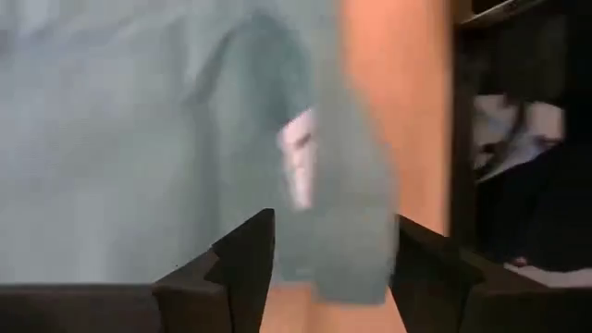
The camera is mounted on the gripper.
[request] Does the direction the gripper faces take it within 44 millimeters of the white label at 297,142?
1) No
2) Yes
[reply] 2) Yes
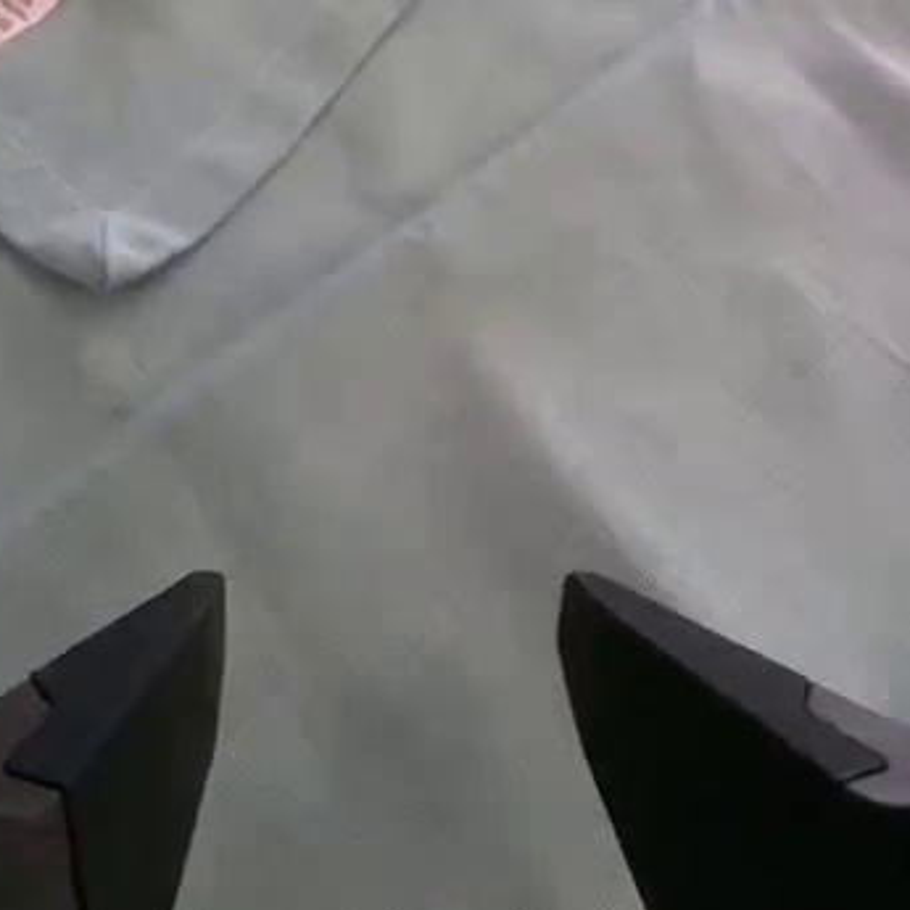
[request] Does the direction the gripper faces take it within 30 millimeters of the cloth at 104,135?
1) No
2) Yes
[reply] 1) No
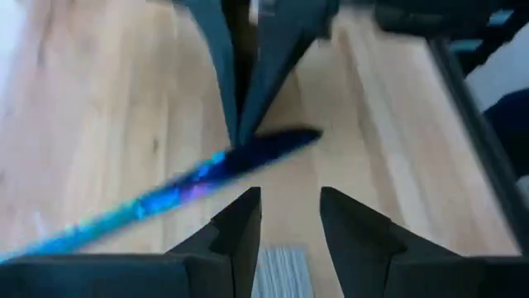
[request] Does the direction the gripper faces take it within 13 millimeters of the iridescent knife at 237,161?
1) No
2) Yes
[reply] 1) No
